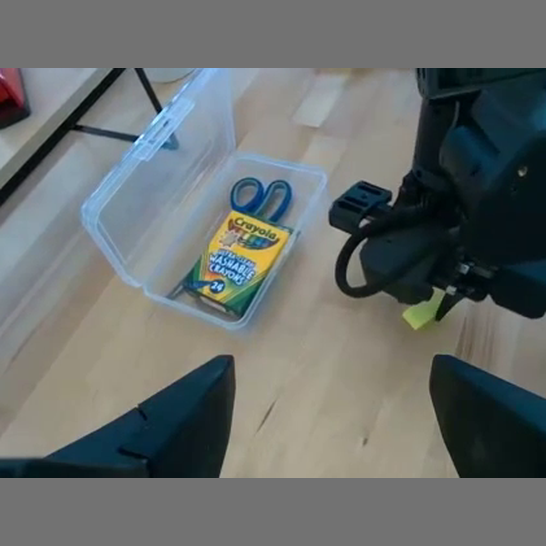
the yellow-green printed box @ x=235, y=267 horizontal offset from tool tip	Left: 0.069 m
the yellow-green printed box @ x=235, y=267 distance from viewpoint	0.433 m
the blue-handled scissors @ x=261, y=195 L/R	Left
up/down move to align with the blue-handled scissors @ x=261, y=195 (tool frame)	Up: 0.008 m
